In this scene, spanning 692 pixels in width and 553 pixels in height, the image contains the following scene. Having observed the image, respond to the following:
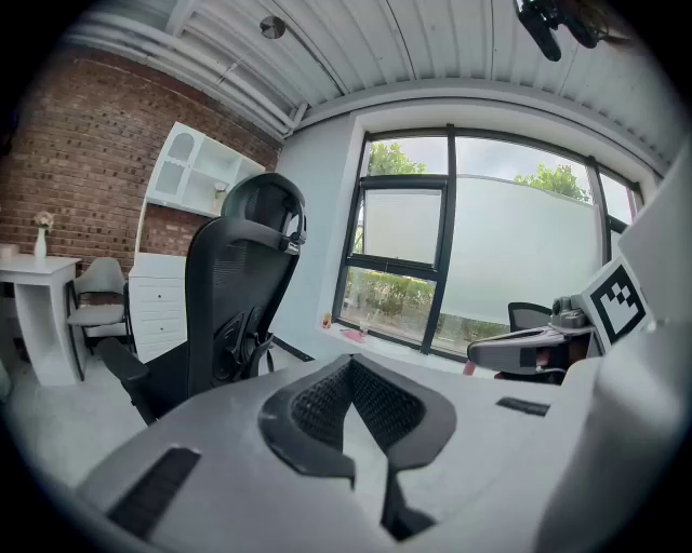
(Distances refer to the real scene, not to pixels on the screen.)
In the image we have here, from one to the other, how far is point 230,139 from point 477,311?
3.048 metres

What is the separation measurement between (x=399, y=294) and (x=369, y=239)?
64.2cm

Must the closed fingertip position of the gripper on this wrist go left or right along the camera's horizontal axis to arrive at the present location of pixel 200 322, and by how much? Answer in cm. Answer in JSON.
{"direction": "left", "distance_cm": 27.9}

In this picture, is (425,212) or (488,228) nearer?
(488,228)

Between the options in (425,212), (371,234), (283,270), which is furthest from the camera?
(371,234)

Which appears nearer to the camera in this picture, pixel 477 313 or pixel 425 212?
pixel 477 313

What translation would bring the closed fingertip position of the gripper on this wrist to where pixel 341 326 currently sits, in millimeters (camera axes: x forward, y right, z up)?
(1496, -73, -468)

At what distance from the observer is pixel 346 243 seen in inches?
64.91

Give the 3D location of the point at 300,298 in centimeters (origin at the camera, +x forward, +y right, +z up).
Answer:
(156.2, -46.6, -23.1)

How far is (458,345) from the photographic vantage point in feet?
3.974

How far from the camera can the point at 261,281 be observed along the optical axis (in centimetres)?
48.5

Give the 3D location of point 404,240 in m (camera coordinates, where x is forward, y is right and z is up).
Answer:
(1.499, 0.548, 0.335)

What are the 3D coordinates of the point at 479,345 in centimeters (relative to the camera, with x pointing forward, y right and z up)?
(14.1, 14.3, -7.6)

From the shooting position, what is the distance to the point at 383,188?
1.573 meters

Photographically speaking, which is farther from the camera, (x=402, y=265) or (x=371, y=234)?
(x=371, y=234)

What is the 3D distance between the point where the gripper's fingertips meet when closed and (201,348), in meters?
0.345

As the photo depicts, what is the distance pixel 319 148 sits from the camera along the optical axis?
1.583m

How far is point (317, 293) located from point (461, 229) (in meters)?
1.405

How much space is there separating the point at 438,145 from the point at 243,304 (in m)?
2.089

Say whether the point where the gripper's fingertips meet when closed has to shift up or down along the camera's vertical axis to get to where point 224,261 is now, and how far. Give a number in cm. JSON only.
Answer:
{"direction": "up", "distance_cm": 8.0}

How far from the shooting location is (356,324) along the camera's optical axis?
5.266 feet

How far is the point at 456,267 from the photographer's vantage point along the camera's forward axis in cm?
124.9

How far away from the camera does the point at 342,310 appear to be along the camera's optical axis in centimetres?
175.7

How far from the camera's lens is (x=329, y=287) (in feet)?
5.110

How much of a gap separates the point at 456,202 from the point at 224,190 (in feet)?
7.014

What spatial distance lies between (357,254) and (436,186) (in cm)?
101.0

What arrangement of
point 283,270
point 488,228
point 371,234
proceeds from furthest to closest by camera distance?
point 371,234 → point 488,228 → point 283,270
